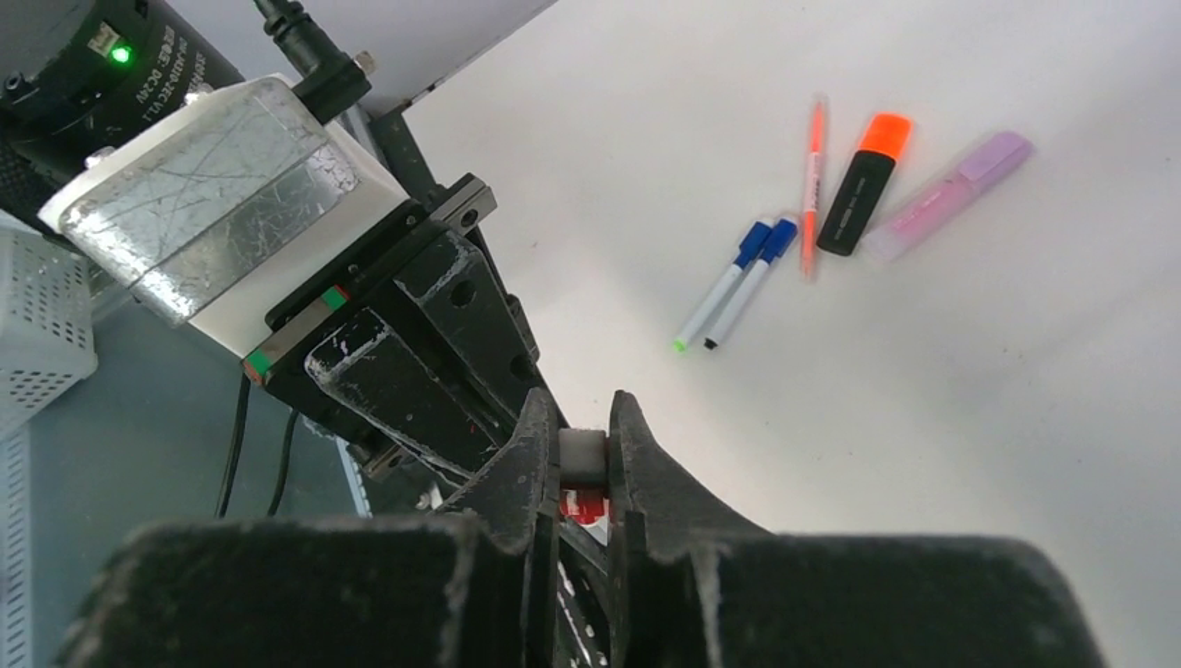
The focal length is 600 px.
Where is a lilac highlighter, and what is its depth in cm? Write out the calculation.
Pixel: (944, 198)
Edges: (872, 254), (1023, 138)
Size in pixels = √((1023 - 872)² + (254 - 138)²) = 190 px
Actual size ≈ 11.7 cm
Distance = focal length · actual size / size in pixels = 600 · 11.7 / 190 = 36.9 cm
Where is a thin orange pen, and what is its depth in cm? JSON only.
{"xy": [818, 112], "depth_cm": 44.3}
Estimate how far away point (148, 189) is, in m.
0.098
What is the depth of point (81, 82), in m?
0.145
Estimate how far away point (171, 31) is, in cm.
16.1
